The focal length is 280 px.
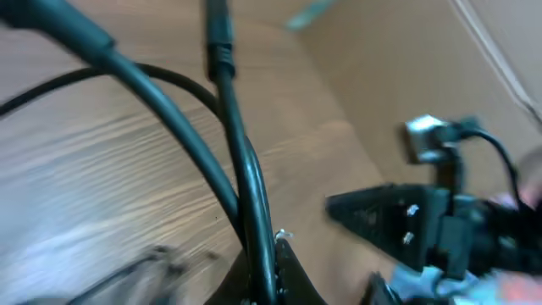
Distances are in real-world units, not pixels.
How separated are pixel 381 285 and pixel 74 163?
2.049ft

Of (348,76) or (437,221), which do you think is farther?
(348,76)

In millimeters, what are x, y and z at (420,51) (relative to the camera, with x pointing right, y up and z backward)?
(463, 317, -850)

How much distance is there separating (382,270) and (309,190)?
0.944 feet

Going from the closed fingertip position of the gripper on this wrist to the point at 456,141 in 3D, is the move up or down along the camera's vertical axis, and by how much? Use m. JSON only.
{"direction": "up", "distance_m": 0.043}

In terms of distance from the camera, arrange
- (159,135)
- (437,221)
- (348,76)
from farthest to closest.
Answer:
1. (348,76)
2. (159,135)
3. (437,221)

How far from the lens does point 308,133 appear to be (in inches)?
28.69

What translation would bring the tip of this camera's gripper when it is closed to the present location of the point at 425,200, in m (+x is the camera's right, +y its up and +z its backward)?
(0.113, -0.001, -0.104)

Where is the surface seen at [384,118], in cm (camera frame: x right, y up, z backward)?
(38.8, 12.0, -94.9)

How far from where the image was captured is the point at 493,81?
2.555 feet

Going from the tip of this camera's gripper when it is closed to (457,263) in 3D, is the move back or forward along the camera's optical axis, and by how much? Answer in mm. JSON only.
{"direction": "forward", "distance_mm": 98}

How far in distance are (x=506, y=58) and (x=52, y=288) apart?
41.82 inches

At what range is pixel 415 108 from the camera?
0.893 meters

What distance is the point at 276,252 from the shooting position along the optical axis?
0.078 m

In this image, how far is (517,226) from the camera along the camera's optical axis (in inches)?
8.43

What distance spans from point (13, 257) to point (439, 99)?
100.5 cm

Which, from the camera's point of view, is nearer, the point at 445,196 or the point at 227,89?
the point at 227,89

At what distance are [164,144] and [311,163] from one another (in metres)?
0.368

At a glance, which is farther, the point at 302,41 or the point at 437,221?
the point at 302,41

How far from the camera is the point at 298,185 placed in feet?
1.945

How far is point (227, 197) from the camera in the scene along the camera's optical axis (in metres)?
0.083

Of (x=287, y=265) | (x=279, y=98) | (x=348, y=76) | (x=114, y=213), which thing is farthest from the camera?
(x=348, y=76)

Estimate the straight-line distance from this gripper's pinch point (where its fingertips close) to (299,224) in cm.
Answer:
45.5

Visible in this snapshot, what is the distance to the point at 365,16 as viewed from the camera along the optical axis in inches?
35.65

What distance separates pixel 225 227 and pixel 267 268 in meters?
0.358

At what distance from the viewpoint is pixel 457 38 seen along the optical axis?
31.37 inches

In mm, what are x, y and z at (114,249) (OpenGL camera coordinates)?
(-170, -105, -296)
